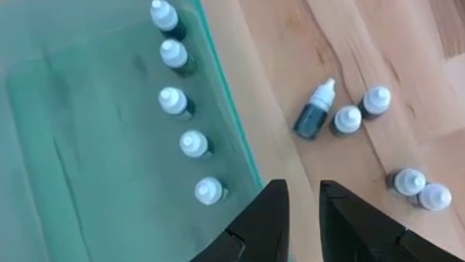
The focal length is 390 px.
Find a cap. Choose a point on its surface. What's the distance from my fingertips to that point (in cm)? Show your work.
Where the fingertips would meet: pixel (311, 200), depth ~ 10.9 cm
Cap: pixel (174, 56), depth ~ 27.8 cm
Ahead = object depth - fingertip depth = 27.8 - 10.9 = 16.9 cm
Right of the fingertips ~ -8.0 cm
Down from the fingertips ~ -7.3 cm
Straight-line distance = sqrt(ahead**2 + right**2 + down**2) = sqrt(16.9**2 + (-8.0)**2 + (-7.3)**2) = 20.1 cm
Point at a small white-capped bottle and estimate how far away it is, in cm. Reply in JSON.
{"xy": [211, 191], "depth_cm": 25.8}
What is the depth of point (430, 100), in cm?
30.4
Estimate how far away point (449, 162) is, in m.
0.30
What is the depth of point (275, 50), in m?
0.31
